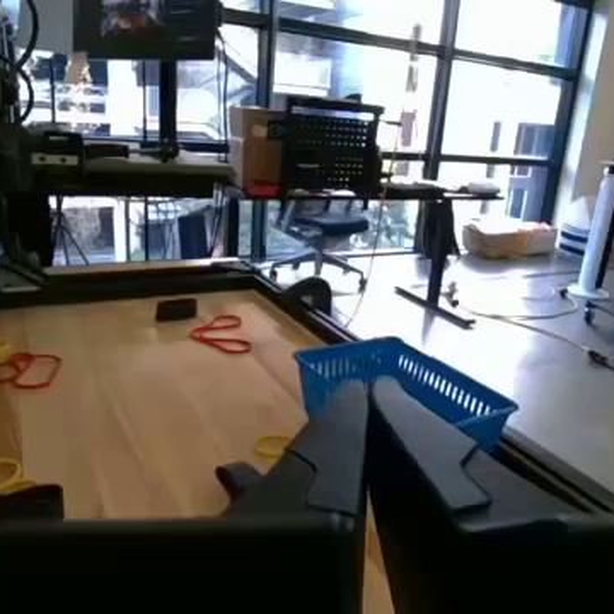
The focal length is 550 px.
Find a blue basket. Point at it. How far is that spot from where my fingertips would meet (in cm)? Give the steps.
Where the fingertips would meet: pixel (372, 403), depth: about 10.9 cm
Blue basket: pixel (364, 367), depth: about 50.1 cm
Ahead = object depth - fingertip depth = 50.1 - 10.9 = 39.2 cm
Right of the fingertips: about 3.0 cm
Down from the fingertips: about 3.5 cm
Total distance = sqrt(ahead^2 + right^2 + down^2) = sqrt(39.2^2 + 3.0^2 + 3.5^2) = 39.5 cm
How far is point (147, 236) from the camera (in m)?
2.98
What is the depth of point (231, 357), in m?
0.59
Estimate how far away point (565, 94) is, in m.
4.40
